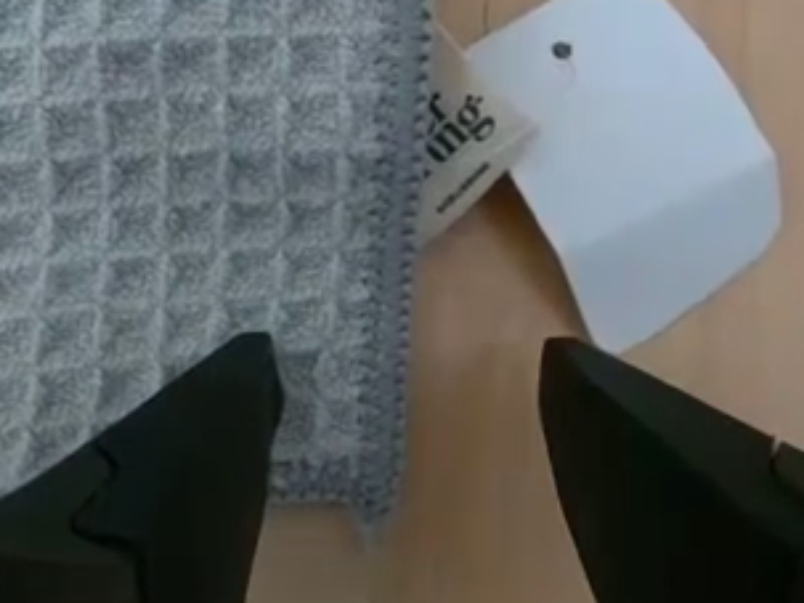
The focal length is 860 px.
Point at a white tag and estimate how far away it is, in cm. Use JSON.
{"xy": [646, 173], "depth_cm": 11.9}
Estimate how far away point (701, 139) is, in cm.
12.0
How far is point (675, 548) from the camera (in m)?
0.073
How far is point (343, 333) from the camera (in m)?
0.111
